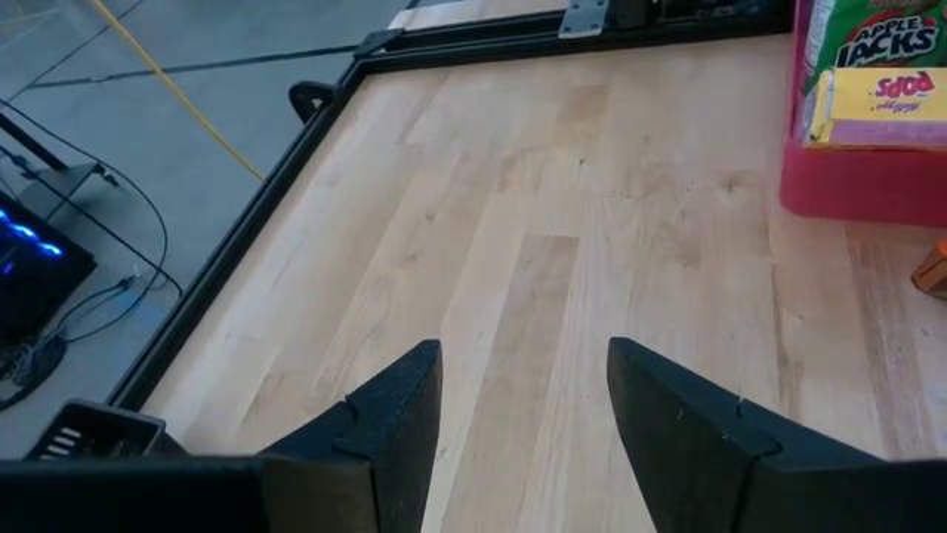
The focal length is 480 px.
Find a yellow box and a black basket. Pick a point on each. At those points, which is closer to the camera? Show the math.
Yellow box: at (876, 108), depth ≈ 25.8 cm
Black basket: at (93, 431), depth ≈ 37.3 cm
Depths: 25.8 < 37.3
Answer: yellow box
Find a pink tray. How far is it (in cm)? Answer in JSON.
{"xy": [855, 185], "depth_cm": 31.4}
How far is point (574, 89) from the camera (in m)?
0.53
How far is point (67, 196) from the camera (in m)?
2.30
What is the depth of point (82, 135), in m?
3.01
